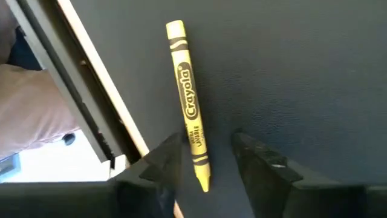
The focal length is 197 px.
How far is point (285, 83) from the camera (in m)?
0.10
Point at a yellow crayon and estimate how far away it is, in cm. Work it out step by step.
Position in the image: (188, 103)
Edge pixels: (173, 20), (207, 192)
Size in the image = sqrt((207 - 173)^2 + (192 - 20)^2) = 175 px
True size: about 9.1 cm
Depth = focal length * true size / size in the image = 197 * 9.1 / 175 = 10.2 cm
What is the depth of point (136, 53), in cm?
11.3
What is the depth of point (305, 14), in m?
0.09
